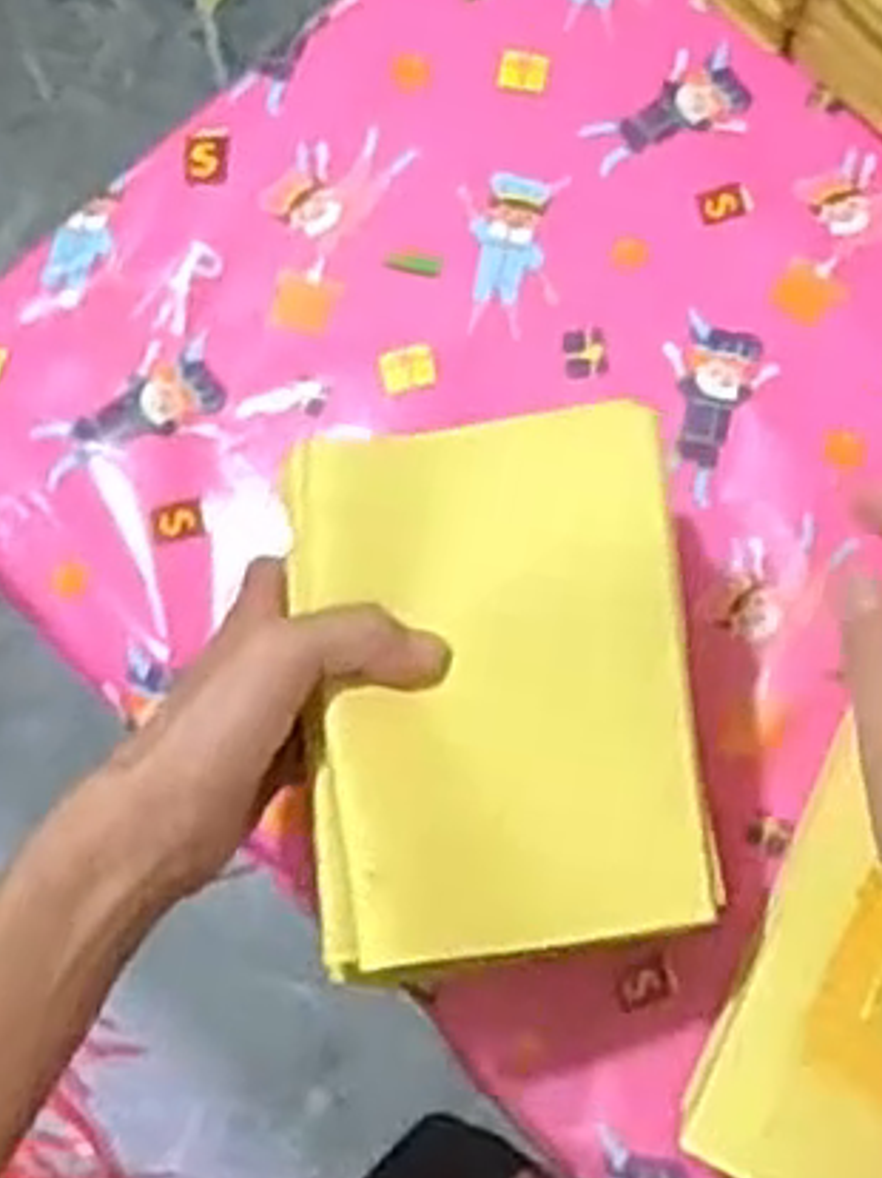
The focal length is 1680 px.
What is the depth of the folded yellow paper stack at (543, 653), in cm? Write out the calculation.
Edges: (456, 427), (522, 957)
True size ≈ 16.5 cm
Apparent size = sqrt((522 - 456)^2 + (957 - 427)^2) = 534 px
Depth = focal length * true size / apparent size = 1680 * 16.5 / 534 = 51.9 cm
